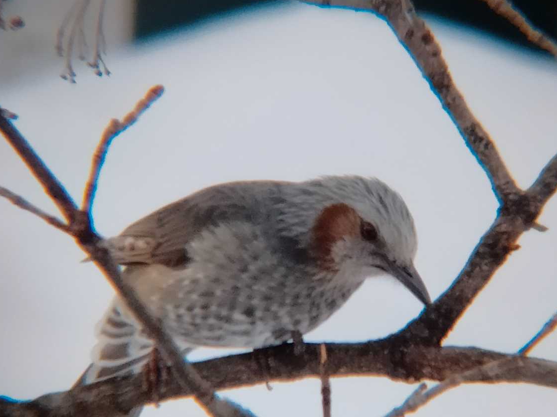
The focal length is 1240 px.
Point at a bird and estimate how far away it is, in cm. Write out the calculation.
Position in the image: (248, 271)
Edge pixels: (80, 378), (404, 204)
Span in pixels = √((404 - 80)² + (378 - 204)²) = 368 px
Physical span ≈ 15.2 cm
Depth = focal length × physical span / span in pixels = 1240 × 15.2 / 368 = 51.2 cm
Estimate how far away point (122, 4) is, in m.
0.505
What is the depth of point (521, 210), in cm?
45.6
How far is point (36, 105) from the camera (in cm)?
51.8
